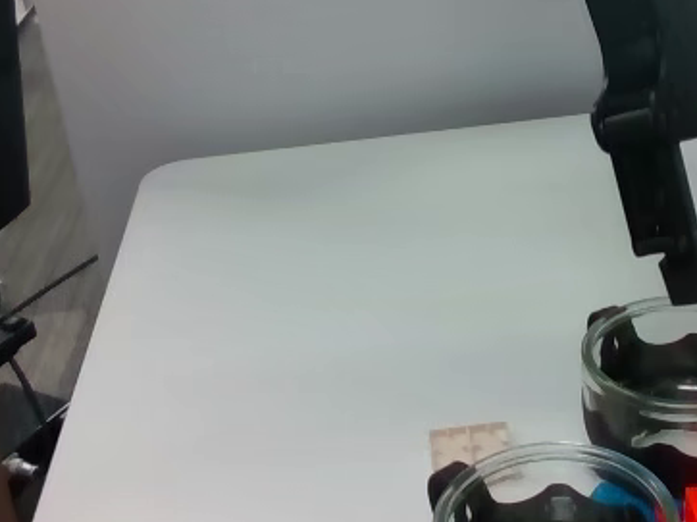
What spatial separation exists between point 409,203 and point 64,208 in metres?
1.794

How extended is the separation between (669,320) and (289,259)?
23.3cm

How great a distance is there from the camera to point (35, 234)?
7.486 ft

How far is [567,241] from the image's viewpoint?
2.001 feet

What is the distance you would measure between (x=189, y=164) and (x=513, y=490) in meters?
0.420

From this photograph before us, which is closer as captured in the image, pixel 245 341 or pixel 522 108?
pixel 245 341

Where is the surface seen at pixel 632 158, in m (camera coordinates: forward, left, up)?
(0.396, -0.098, 0.035)

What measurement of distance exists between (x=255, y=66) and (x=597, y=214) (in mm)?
266

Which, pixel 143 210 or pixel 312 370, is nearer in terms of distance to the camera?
pixel 312 370

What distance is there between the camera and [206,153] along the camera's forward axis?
2.636 ft

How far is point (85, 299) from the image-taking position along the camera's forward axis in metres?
2.039

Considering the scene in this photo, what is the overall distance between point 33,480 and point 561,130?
0.926m

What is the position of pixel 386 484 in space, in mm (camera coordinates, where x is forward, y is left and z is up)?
(460, -15, -87)

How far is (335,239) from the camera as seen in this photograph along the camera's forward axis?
0.643 meters

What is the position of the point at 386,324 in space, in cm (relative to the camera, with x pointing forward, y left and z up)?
(56.1, -1.8, -3.1)

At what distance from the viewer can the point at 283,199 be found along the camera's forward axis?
69.9 centimetres

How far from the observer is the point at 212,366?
0.550 meters

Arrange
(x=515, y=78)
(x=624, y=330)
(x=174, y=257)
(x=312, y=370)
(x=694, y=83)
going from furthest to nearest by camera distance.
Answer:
(x=515, y=78)
(x=174, y=257)
(x=312, y=370)
(x=624, y=330)
(x=694, y=83)

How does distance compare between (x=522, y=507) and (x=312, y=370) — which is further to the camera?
(x=312, y=370)

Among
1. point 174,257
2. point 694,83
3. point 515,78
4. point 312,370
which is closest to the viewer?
point 694,83

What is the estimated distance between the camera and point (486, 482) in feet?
1.288

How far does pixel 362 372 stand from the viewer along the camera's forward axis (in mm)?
528

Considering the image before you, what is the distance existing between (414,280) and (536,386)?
11.3 cm
